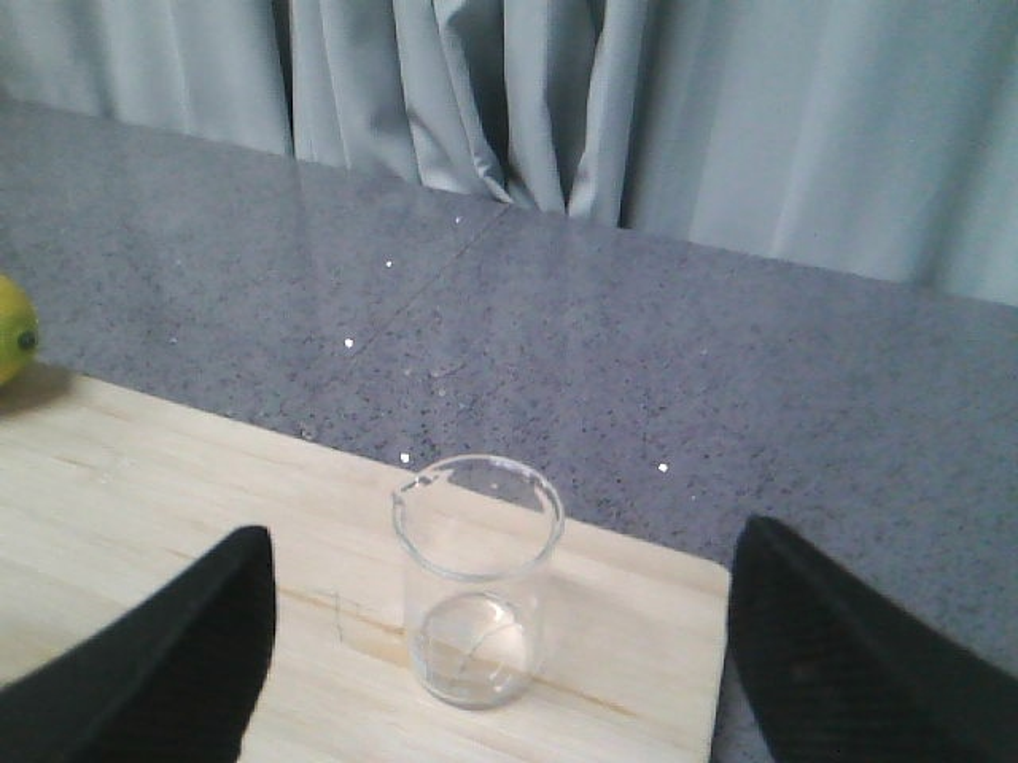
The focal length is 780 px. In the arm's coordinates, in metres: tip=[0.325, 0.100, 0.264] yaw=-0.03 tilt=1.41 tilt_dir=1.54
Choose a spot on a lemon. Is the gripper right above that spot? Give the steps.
Lemon: at (19, 325)
Going straight down, the gripper lands: below the picture
Gap right in the picture ≈ -0.203 m
Gap up in the picture ≈ 0.208 m
Picture right, in the arm's axes = (cos(yaw), sin(yaw)) = (cos(-0.03), sin(-0.03)) = (1.000, -0.030)
Picture up, in the arm's axes = (-sin(yaw), cos(yaw)) = (0.030, 1.000)
Move = gap right · picture right + gap up · picture up = -0.203 · (1.000, -0.030) + 0.208 · (0.030, 1.000) = (-0.197, 0.214) m
New position = tip + move = (0.325, 0.100) + (-0.197, 0.214) = (0.128, 0.314) m
Length of the move = √((-0.197)² + 0.214²) = 0.291 m
Lined up (within 0.02 m)? 0.291 ≥ 0.02, so no
